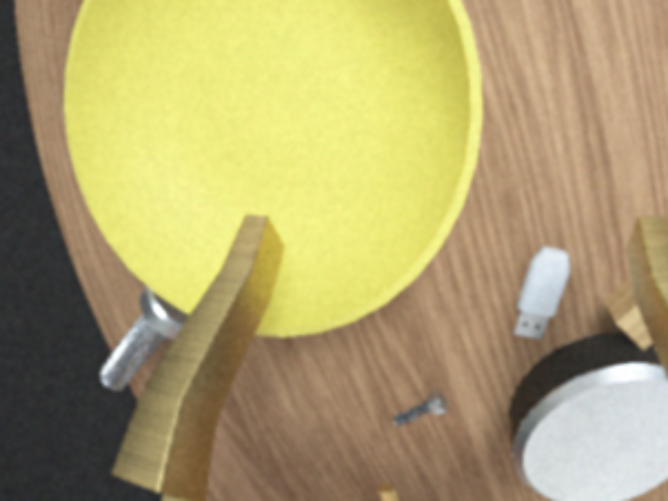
- Looking at this photo, what's the depth of the bolt seen at [433, 404]?
[A] 9.8 cm [B] 20.6 cm [C] 30.0 cm [D] 14.2 cm
- B
- nearer the camera? the surface at [203, 213] or the can seen at [595, 422]
[A] the can seen at [595, 422] [B] the surface at [203, 213]
- A
- Find the depth of the cube seen at [629, 313].
[A] 15.9 cm [B] 10.1 cm
- A
- Distance of the USB stick seen at [540, 291] from the lens?
[A] 17.7 cm [B] 25.2 cm [C] 36.1 cm
- A
- Which is at less depth: the surface at [606, 63] or the bowl seen at [274, 94]?
[A] the surface at [606, 63] [B] the bowl seen at [274, 94]
- A
- I'd like to know the distance between the bolt seen at [433, 404] and the USB stick seen at [540, 291].
[A] 7.1 cm [B] 15.0 cm
- A
